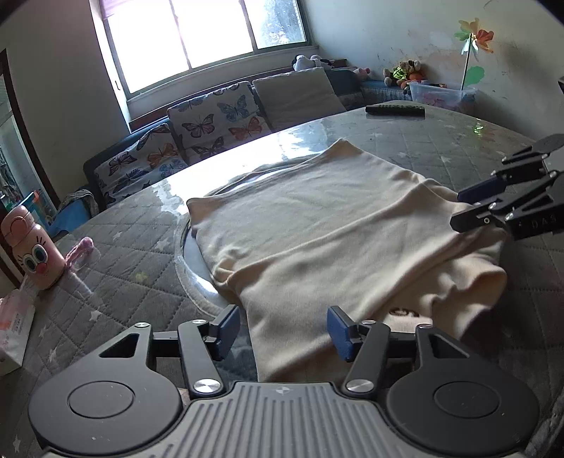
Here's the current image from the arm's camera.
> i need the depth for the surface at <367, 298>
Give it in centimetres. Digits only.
17.3
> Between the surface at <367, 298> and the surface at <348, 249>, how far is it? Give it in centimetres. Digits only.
6.0
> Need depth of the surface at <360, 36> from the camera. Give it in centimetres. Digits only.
172.5
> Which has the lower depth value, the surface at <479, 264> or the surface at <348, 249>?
surface at <479, 264>
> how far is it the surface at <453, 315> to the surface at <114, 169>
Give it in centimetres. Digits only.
185.1
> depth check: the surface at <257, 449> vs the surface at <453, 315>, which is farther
surface at <453, 315>
